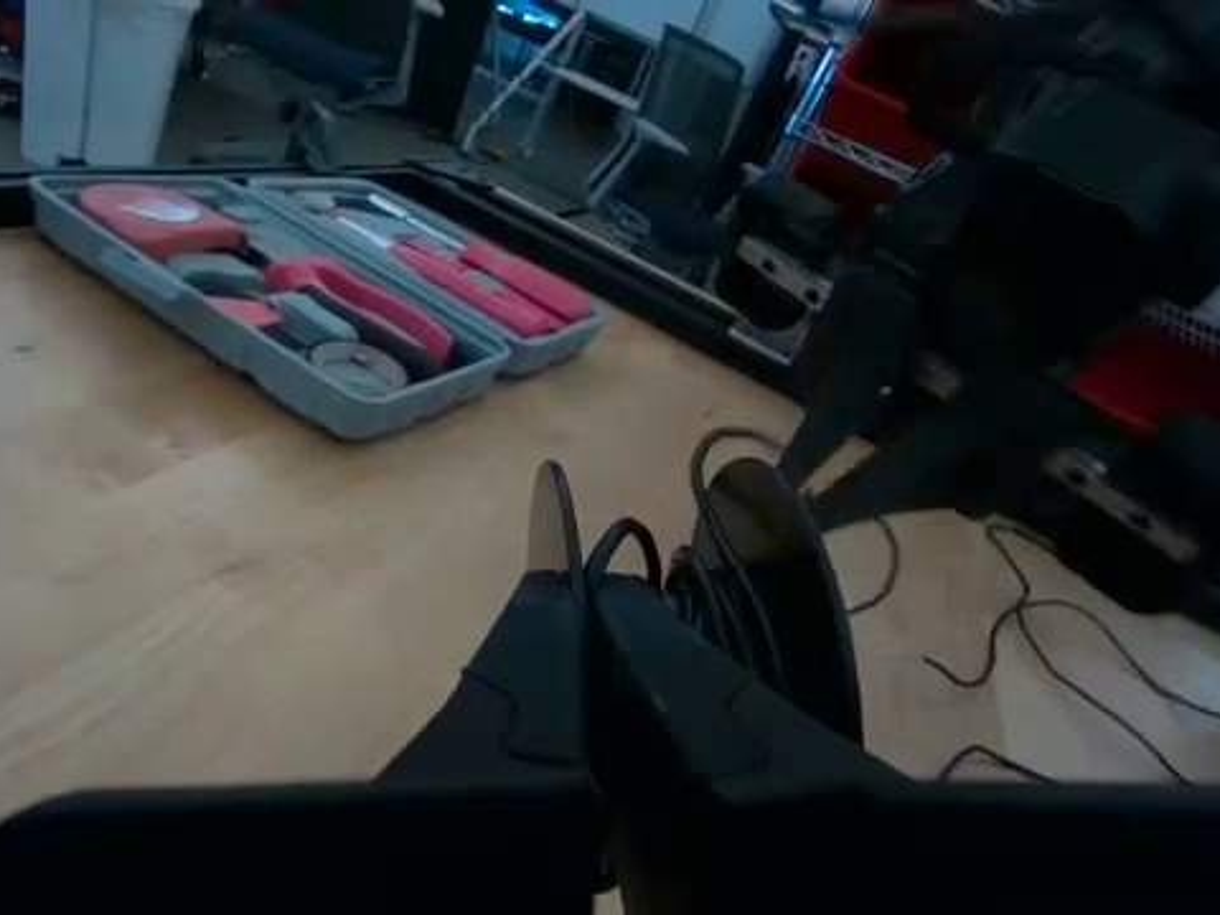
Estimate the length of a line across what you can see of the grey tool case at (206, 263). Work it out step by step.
True span ≈ 21.2 cm
Edge pixels: (54, 176), (455, 405)
Span in pixels = √((455 - 54)² + (405 - 176)²) = 462 px
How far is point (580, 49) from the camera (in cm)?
428.3
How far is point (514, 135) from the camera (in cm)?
443.8
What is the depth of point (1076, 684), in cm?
39.3
